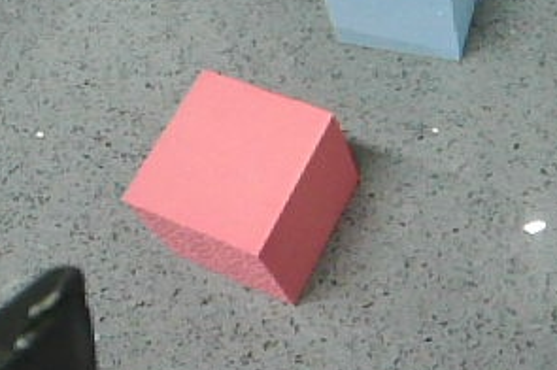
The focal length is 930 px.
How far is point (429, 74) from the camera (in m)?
0.43
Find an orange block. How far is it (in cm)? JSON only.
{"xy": [248, 178], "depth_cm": 34.6}
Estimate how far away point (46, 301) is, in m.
0.10
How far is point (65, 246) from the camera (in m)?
0.41
